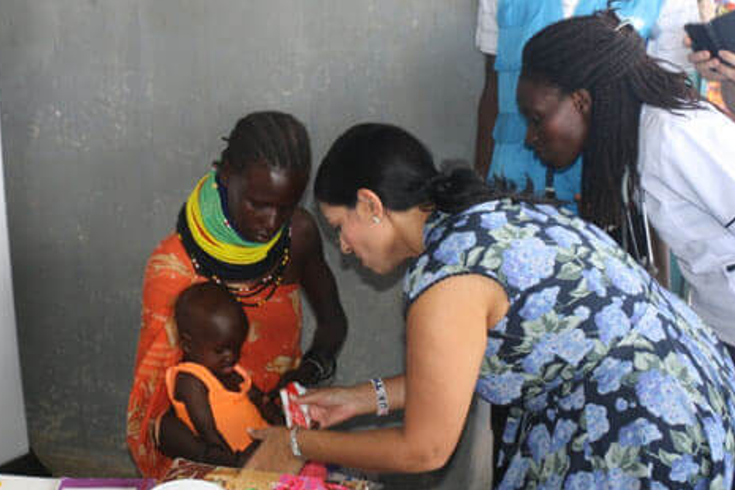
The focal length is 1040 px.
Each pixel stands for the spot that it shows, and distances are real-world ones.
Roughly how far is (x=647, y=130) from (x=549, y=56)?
249mm

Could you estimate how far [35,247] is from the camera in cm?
339

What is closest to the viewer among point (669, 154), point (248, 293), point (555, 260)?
point (555, 260)

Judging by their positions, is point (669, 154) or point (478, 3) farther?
point (478, 3)

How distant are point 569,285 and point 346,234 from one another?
400mm

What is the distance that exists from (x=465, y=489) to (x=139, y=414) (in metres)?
1.21

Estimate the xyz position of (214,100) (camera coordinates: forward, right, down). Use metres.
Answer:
(3.08, -0.46, -0.44)

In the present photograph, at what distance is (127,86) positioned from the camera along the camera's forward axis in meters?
3.14

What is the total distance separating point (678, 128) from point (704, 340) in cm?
43

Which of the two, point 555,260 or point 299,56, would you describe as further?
point 299,56

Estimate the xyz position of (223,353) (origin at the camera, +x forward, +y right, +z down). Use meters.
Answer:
(2.30, -0.32, 0.24)

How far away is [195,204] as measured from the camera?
2414 millimetres

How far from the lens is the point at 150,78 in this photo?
3.11 meters

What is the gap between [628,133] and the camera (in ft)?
7.18

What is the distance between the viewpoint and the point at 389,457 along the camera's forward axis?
5.94 ft

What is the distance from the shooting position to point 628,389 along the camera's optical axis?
1.77m

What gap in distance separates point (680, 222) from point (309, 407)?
86 centimetres

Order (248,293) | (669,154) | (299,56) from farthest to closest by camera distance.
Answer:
(299,56)
(248,293)
(669,154)

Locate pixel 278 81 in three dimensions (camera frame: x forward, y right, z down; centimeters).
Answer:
(302, -26, -48)

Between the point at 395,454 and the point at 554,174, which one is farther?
the point at 554,174

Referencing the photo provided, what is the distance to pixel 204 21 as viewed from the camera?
3021 mm

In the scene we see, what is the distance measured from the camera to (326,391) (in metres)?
2.11

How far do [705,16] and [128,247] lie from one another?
7.04 feet
